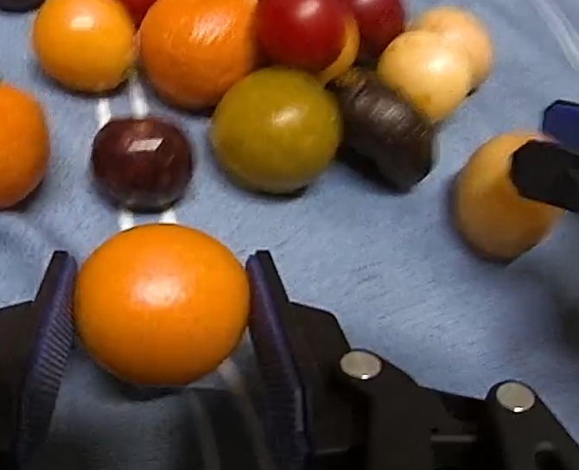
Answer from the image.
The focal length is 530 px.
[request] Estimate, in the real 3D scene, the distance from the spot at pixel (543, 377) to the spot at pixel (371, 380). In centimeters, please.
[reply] ~11.7 cm
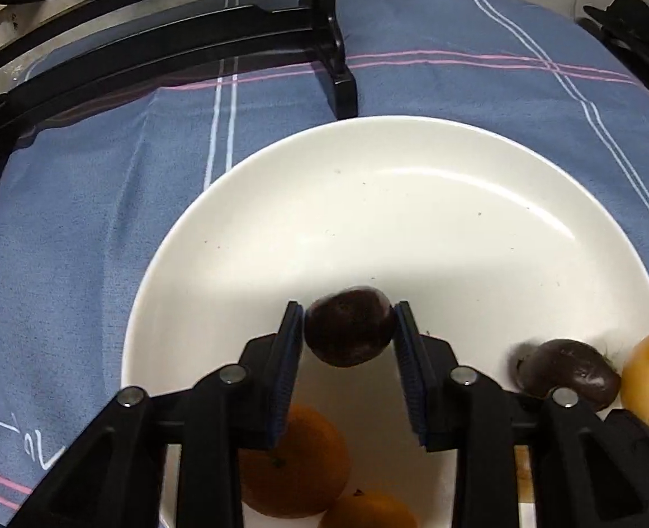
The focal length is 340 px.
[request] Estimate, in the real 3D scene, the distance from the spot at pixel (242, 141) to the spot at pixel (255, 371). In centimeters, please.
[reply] ~17.4 cm
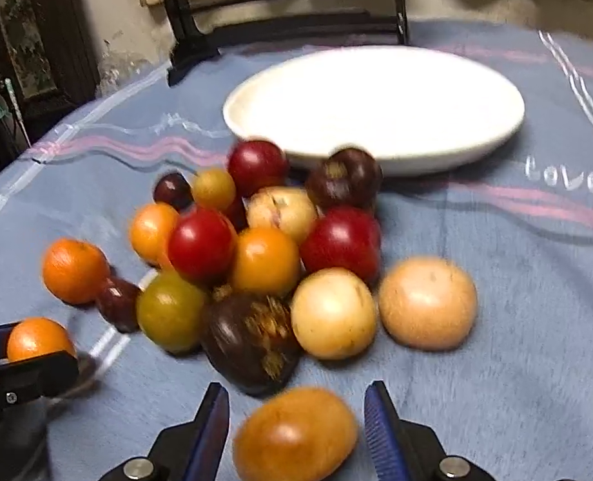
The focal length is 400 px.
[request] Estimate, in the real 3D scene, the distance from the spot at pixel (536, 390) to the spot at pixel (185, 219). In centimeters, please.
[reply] ~17.4 cm
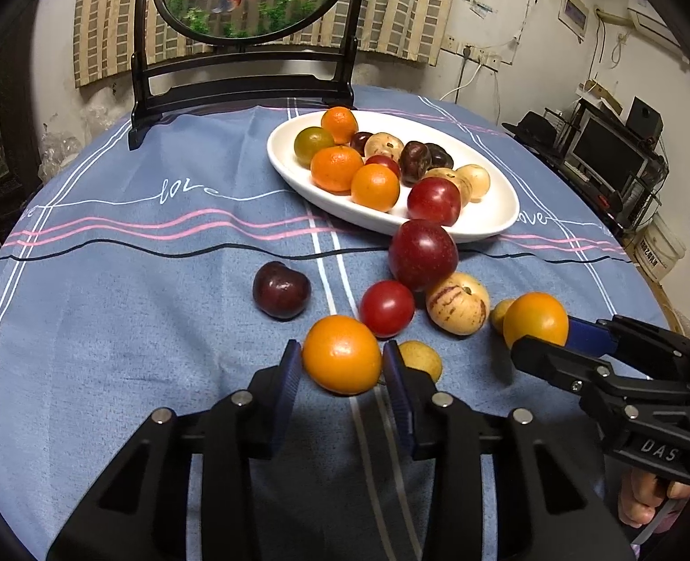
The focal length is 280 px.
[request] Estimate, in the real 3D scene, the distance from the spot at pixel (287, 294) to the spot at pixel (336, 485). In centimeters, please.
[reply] ~9.8 cm
